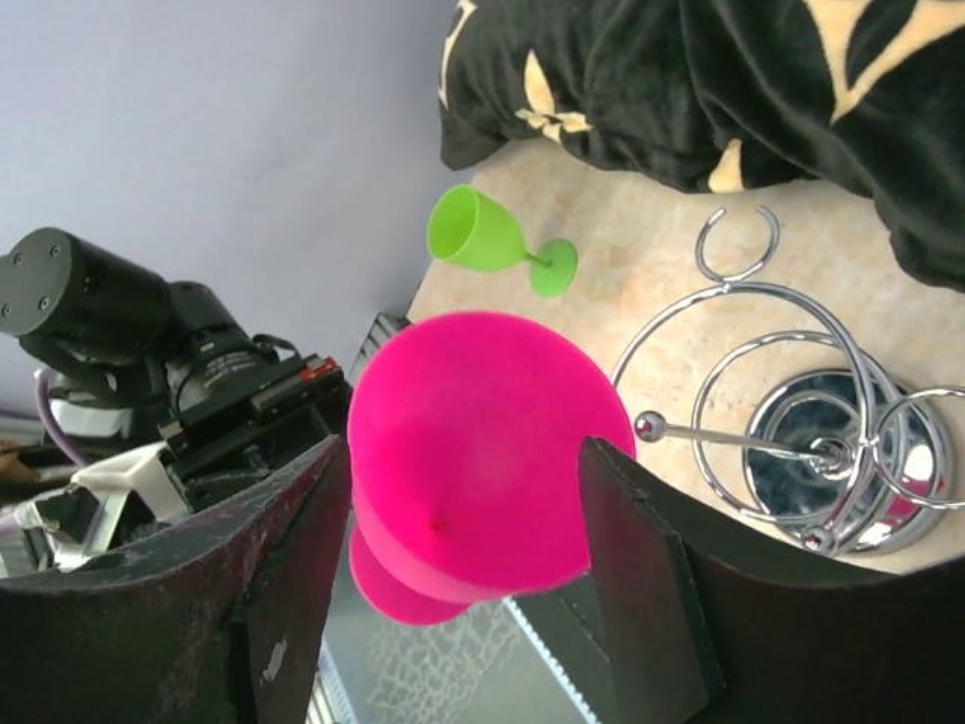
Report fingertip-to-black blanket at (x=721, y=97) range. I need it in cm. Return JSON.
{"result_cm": 39.2}

